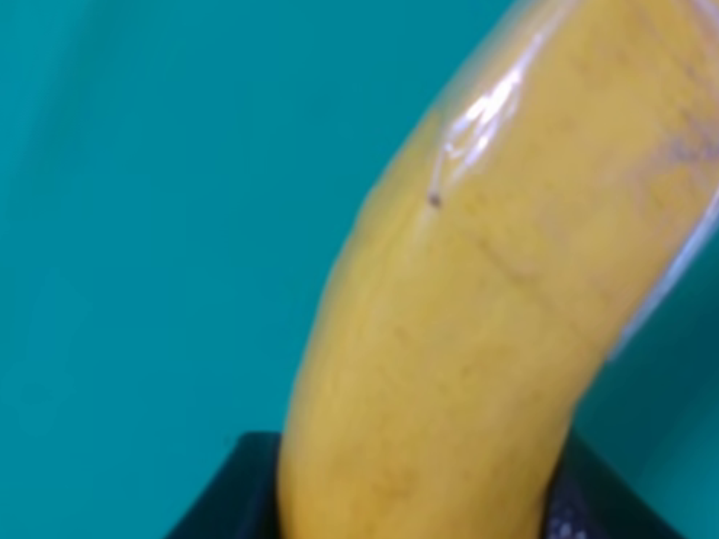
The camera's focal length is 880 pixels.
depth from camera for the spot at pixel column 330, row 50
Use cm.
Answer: ~22.5 cm.
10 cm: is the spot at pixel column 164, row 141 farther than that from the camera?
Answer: Yes.
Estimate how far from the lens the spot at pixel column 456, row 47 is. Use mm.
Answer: ~228 mm.
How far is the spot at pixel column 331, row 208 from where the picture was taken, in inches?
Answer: ~8.9 in.
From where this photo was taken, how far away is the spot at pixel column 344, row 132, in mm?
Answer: ~225 mm.
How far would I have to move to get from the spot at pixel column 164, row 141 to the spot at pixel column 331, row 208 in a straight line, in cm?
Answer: ~4.5 cm.
